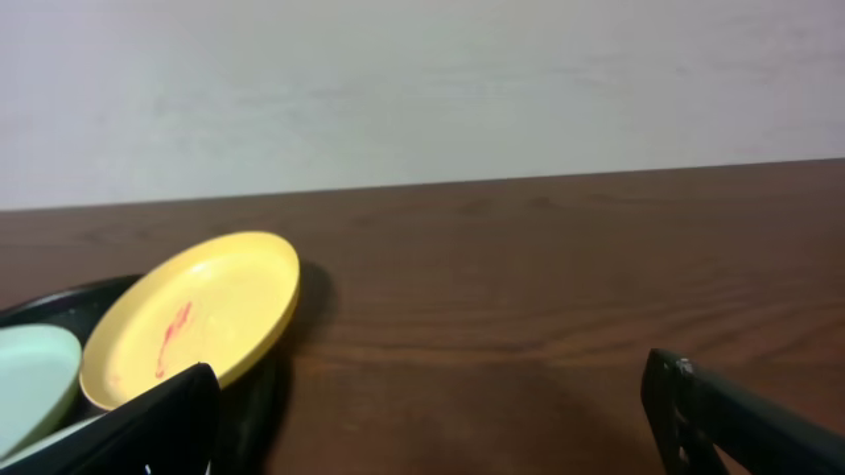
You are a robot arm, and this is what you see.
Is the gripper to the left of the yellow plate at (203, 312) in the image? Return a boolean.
false
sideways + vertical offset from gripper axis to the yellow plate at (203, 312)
left by 7.4 inches / down by 5.6 inches
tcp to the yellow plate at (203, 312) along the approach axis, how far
about 9.3 inches
